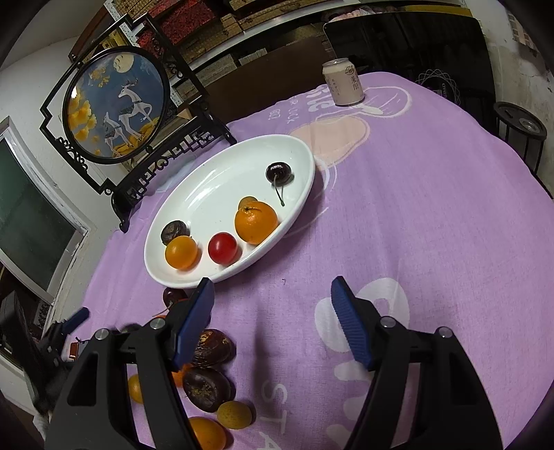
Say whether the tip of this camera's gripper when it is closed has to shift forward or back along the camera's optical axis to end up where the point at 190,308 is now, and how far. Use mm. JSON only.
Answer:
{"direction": "back", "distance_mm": 43}

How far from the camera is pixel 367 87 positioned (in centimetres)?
35.8

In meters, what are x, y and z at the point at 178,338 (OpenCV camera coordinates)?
(-0.037, 0.044, 0.069)

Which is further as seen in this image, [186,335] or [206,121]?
[206,121]

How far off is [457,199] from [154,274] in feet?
1.033

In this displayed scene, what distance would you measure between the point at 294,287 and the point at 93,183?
0.603 m

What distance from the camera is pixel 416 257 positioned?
0.429 feet

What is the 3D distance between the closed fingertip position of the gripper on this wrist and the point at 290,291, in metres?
0.046

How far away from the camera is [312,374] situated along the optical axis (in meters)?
0.118

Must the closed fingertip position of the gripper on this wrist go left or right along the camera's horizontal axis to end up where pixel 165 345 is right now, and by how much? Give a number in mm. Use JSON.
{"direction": "left", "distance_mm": 44}

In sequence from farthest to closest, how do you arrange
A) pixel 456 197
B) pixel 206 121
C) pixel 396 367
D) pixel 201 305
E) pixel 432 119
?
pixel 206 121 → pixel 432 119 → pixel 456 197 → pixel 201 305 → pixel 396 367

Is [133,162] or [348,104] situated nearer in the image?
[348,104]

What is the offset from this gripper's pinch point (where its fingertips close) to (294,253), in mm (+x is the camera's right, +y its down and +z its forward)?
(18, -12, 63)

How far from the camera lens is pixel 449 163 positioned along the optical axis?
15.7 centimetres

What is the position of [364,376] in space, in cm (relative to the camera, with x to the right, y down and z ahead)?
(5.5, 9.3, 9.9)

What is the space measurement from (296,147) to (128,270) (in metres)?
0.357

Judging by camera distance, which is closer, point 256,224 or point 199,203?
point 256,224

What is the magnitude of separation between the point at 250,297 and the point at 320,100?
1.428 feet

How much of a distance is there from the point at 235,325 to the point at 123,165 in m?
1.633

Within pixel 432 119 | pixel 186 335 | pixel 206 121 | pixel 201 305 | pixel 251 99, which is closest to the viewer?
pixel 186 335

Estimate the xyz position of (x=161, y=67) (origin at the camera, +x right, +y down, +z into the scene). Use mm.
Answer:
(-259, -365, 338)

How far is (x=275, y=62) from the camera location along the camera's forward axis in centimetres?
83.0

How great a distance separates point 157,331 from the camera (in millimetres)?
68

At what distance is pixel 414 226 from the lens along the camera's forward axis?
146 mm

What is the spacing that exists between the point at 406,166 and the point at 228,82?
1.096m

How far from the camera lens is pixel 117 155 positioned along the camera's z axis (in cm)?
41.7

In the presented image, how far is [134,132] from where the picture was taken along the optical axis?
0.408m
